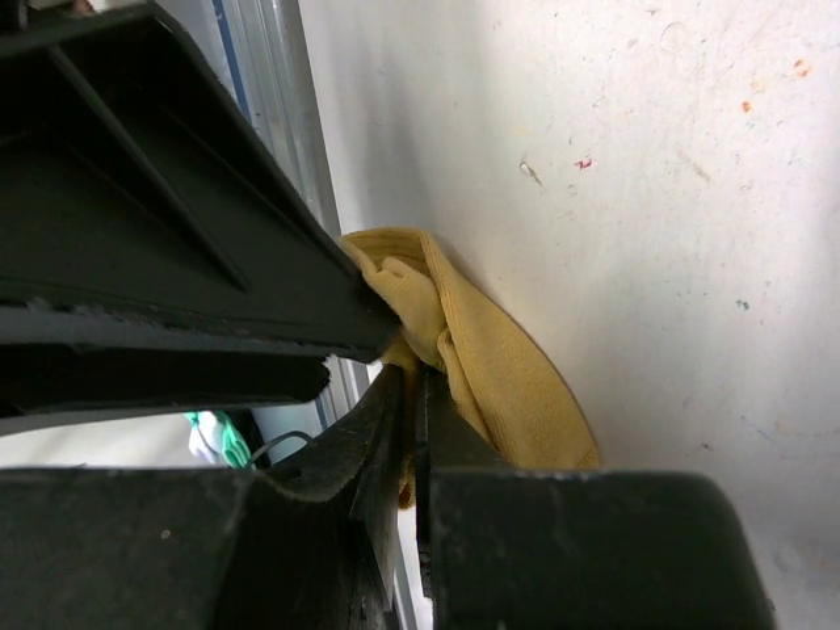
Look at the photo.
Distance from the fingertips to the sock near <519, 381>: 4cm.
